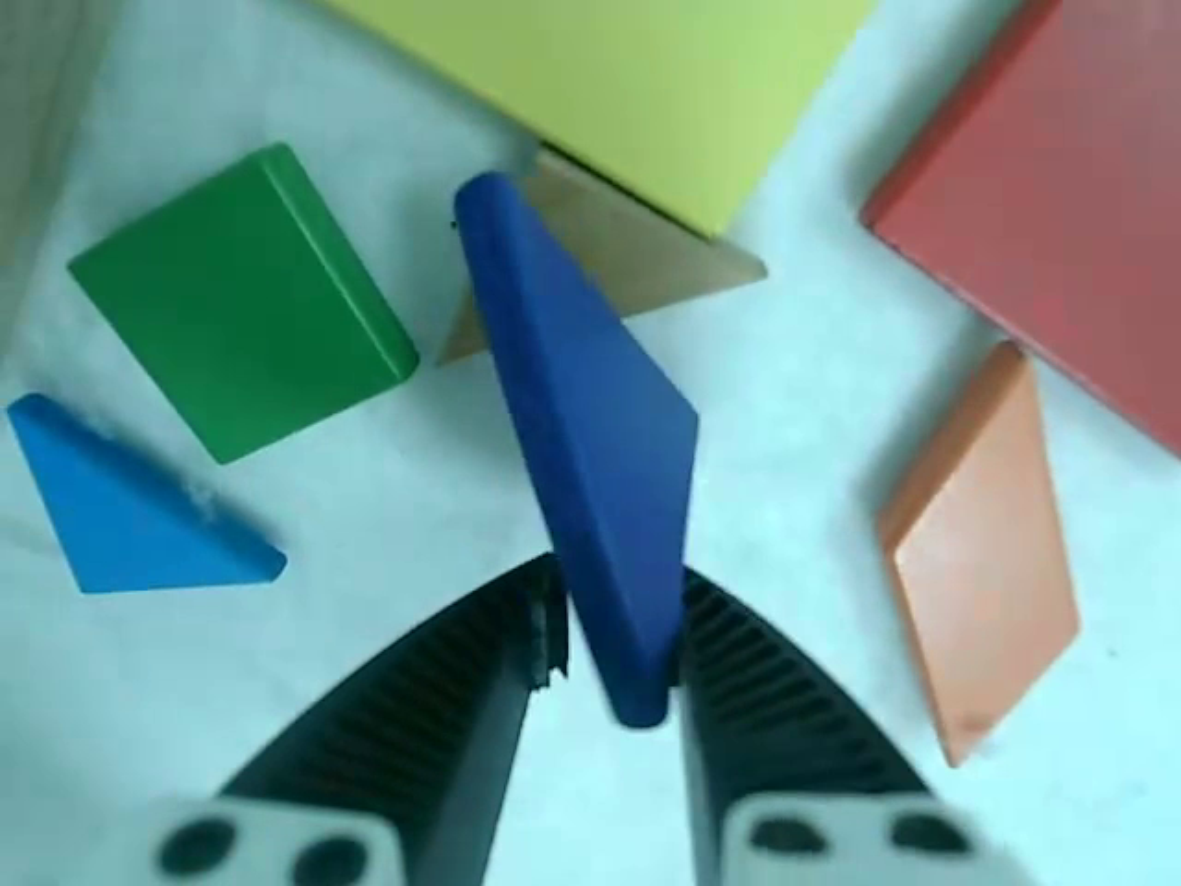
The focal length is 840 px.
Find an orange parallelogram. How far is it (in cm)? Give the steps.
Pixel: (978, 543)
Endpoints: (888, 570), (1062, 539)
Apparent size = sqrt((1062 - 888)^2 + (570 - 539)^2) = 177 px
True size ≈ 2.6 cm
Distance = focal length * true size / apparent size = 840 * 2.6 / 177 = 12.3 cm
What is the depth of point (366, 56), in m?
0.111
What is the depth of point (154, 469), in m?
0.137
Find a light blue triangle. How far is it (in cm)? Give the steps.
Pixel: (130, 519)
Endpoints: (80, 585), (162, 465)
Apparent size = sqrt((162 - 80)^2 + (585 - 465)^2) = 145 px
True size ≈ 2.5 cm
Distance = focal length * true size / apparent size = 840 * 2.5 / 145 = 14.5 cm
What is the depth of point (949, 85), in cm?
10.8
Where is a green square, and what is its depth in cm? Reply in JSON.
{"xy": [242, 305], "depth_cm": 11.6}
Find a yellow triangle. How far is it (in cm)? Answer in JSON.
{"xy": [628, 76], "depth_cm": 10.4}
